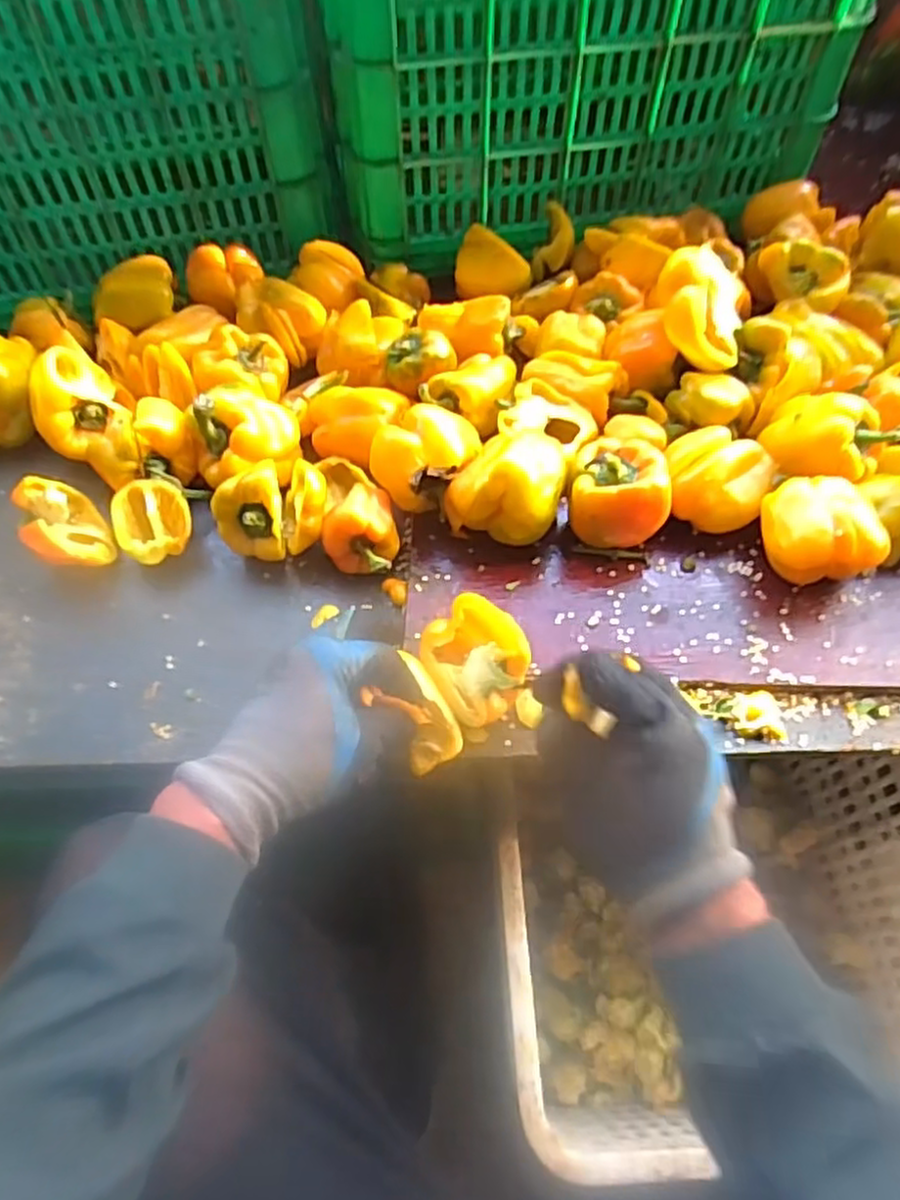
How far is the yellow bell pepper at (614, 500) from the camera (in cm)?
56.5
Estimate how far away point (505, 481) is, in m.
0.527
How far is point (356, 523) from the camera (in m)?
0.536
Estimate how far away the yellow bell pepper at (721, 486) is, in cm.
58.8
